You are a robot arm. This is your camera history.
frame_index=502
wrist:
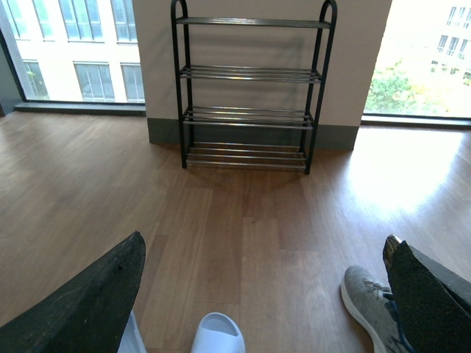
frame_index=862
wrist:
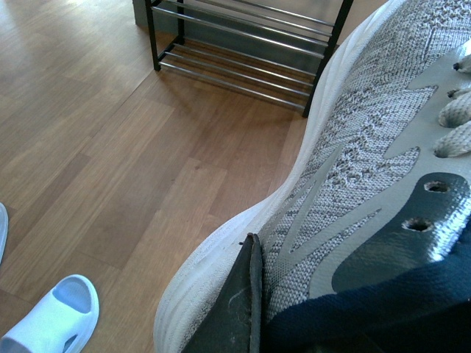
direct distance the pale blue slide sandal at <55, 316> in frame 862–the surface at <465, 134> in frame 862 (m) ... 0.60
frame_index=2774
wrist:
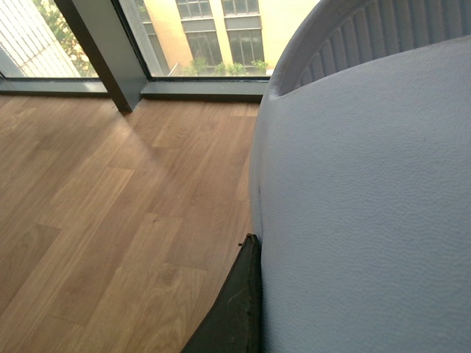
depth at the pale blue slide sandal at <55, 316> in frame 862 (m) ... 0.49
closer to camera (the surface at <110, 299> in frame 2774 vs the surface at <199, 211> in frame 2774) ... surface at <110, 299> in frame 2774
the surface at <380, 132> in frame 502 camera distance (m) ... 1.44
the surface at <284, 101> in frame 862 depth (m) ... 0.87
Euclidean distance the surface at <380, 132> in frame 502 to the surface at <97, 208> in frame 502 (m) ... 1.30
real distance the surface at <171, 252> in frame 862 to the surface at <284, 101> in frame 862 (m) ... 0.55
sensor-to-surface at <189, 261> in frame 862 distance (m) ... 0.14
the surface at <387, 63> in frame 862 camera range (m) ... 0.12
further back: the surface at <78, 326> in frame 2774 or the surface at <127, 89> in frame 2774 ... surface at <127, 89> in frame 2774
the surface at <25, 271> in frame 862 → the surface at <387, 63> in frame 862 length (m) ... 0.65
